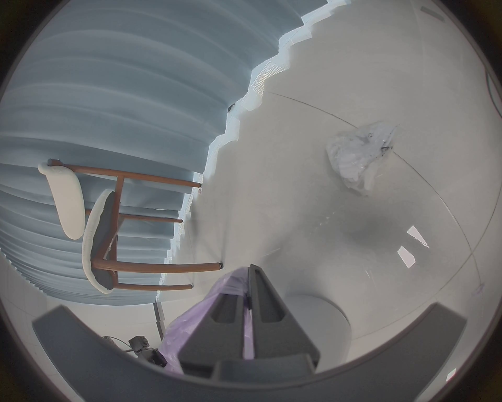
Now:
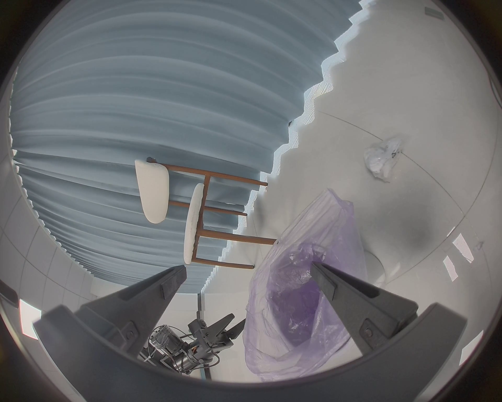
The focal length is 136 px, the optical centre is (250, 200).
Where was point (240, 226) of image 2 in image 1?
[177, 234]
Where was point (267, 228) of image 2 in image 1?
[201, 240]
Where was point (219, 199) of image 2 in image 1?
[146, 204]
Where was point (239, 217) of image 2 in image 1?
[175, 225]
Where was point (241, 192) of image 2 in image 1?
[173, 195]
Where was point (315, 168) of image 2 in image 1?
[255, 168]
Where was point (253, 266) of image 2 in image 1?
[191, 286]
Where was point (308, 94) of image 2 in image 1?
[256, 73]
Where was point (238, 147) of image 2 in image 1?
[159, 138]
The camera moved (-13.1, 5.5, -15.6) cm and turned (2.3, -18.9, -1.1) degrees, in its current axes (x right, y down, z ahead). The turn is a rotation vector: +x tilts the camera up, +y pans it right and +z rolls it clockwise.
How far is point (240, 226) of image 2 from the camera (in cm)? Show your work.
In image 1: (177, 234)
Lens distortion: too large to triangulate
Estimated depth: about 113.8 cm
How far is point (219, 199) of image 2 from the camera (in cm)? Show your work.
In image 1: (146, 204)
Lens distortion: too large to triangulate
Estimated depth: about 97.3 cm
